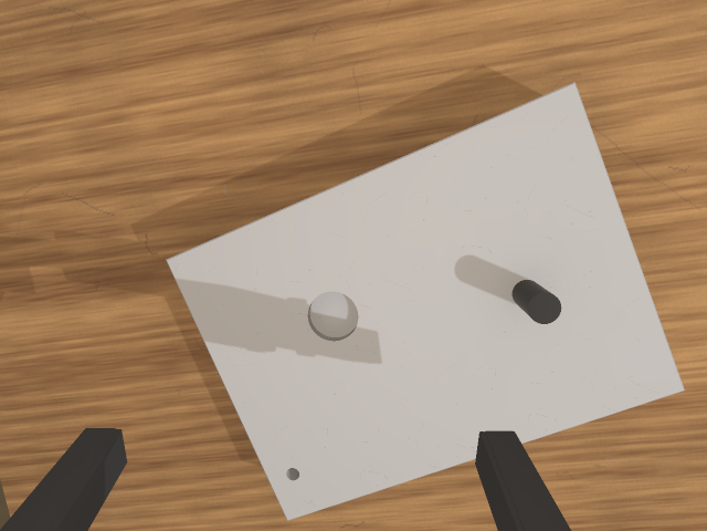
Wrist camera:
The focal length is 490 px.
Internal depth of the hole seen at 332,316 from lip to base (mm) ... 4 millimetres
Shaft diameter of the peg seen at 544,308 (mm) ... 10 millimetres
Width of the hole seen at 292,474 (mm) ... 5 millimetres
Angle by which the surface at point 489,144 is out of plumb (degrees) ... 90°
